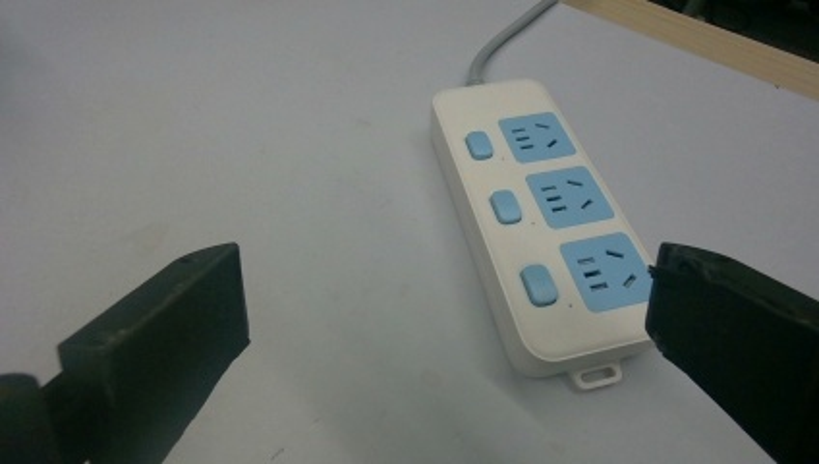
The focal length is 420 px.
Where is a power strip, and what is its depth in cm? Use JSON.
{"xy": [559, 254], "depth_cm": 18.9}
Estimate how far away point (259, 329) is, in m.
0.200
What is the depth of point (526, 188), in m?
0.210
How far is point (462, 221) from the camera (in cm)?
22.6
